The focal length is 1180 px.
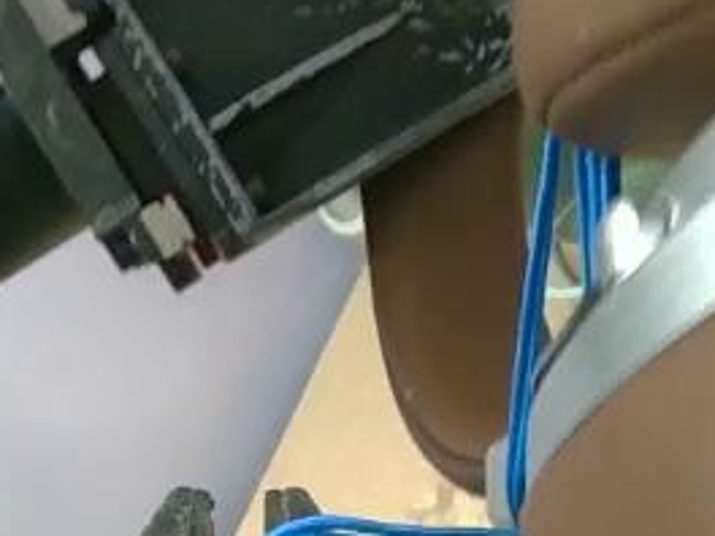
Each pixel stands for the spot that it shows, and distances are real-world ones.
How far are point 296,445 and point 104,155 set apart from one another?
19.64 inches

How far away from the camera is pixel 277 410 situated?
30.21 inches

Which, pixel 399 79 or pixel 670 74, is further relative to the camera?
pixel 399 79

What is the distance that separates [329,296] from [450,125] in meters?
0.53

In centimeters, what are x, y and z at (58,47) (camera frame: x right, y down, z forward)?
(-5.5, -4.0, 21.6)

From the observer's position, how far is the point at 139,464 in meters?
0.74

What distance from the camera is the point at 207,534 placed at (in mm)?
127

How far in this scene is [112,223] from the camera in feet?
0.68

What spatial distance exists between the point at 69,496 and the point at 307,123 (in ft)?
1.80

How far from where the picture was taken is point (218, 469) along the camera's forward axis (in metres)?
0.76

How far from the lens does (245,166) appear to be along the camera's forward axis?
0.23 meters

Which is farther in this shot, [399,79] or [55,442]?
[55,442]

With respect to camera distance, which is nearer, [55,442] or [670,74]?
[670,74]

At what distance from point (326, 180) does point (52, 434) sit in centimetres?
52.7

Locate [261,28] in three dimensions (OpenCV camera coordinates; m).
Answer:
(-0.019, -0.046, 0.233)

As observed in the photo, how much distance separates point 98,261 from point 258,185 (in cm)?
49.4

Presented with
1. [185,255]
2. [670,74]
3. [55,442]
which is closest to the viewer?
[670,74]

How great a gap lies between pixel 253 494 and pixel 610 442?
706mm

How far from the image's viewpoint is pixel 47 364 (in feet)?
2.31

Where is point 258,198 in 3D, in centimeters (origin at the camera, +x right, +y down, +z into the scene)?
(-2.0, -1.3, 23.0)

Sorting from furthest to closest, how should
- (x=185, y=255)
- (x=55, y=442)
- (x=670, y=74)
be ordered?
(x=55, y=442) > (x=185, y=255) > (x=670, y=74)

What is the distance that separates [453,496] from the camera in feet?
1.79

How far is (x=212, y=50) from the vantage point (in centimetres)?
23.1
